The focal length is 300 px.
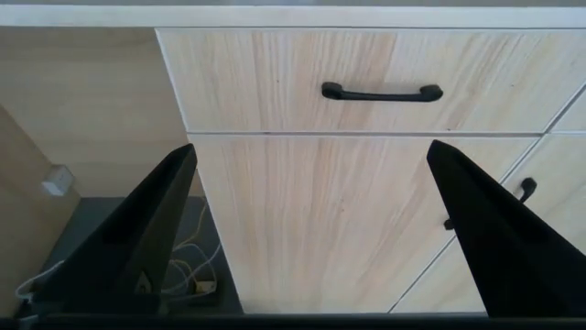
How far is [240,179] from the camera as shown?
18.00 inches

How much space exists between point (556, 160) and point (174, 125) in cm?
95.0

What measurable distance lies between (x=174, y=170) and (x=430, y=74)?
12.30 inches

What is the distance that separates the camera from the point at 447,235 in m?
0.62

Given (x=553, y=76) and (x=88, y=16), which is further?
(x=553, y=76)

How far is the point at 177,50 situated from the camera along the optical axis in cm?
29.1

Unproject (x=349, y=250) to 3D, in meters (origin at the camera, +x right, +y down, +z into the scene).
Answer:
(0.124, 0.182, 0.662)

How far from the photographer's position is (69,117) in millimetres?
932

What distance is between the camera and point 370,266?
72.2 centimetres

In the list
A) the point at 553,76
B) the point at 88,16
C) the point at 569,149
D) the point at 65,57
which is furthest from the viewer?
the point at 65,57

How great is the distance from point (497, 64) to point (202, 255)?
107.1 centimetres

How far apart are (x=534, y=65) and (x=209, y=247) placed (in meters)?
1.08

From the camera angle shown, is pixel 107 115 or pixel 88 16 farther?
pixel 107 115

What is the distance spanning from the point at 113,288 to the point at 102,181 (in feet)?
4.41

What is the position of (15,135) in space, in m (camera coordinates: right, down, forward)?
(-0.886, -0.106, 0.942)

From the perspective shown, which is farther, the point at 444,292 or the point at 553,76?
the point at 444,292

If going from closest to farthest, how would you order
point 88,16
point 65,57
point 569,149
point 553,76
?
point 88,16 → point 553,76 → point 569,149 → point 65,57

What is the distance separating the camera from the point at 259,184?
0.47m

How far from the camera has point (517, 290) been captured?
7.5 centimetres

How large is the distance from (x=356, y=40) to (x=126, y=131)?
92.4 centimetres

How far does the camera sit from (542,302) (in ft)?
0.22

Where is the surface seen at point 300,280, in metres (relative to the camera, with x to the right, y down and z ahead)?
(0.020, 0.286, 0.765)

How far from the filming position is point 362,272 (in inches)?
29.45
